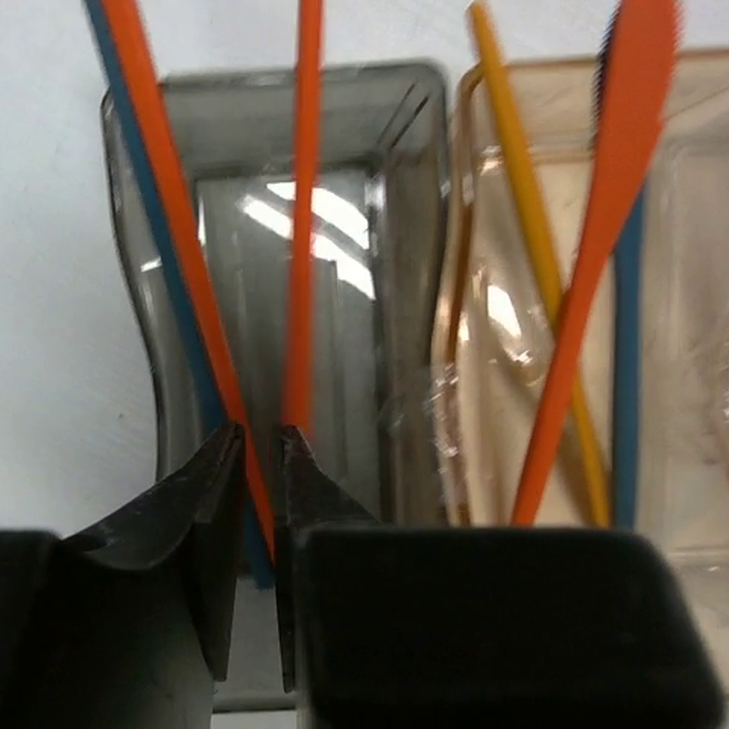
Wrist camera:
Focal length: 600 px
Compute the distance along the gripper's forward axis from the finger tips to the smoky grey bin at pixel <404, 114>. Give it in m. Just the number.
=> 0.065
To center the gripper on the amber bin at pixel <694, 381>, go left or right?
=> right
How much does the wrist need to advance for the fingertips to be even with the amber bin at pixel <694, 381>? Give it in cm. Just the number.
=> 3.3
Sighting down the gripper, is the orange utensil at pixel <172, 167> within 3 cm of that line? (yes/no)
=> No
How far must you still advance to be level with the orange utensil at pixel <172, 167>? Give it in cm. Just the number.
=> 4.2
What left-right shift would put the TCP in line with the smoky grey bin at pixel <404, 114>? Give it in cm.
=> 3.7 right
